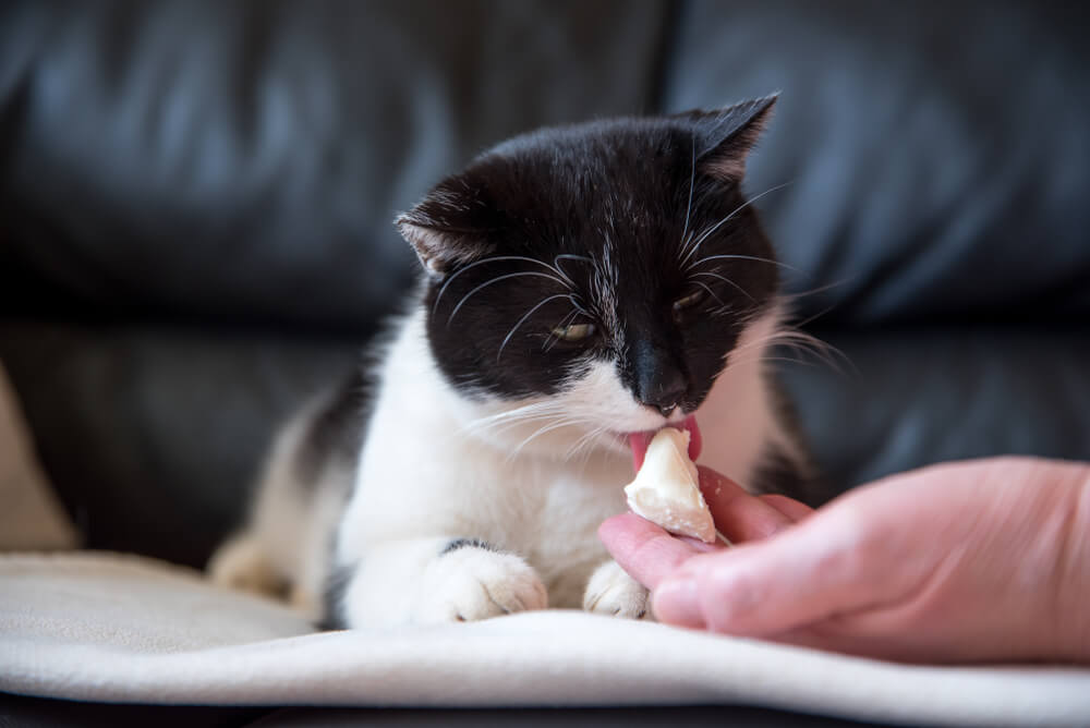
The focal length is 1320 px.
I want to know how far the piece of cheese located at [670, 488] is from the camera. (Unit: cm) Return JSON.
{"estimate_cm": 33.4}
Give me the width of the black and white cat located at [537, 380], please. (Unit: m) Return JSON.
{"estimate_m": 0.130}
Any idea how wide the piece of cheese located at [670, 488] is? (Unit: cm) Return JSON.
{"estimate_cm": 1.9}
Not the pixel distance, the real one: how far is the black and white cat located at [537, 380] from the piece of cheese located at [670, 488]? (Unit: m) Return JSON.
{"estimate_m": 0.054}
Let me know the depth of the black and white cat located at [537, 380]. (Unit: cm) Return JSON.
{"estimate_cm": 36.6}
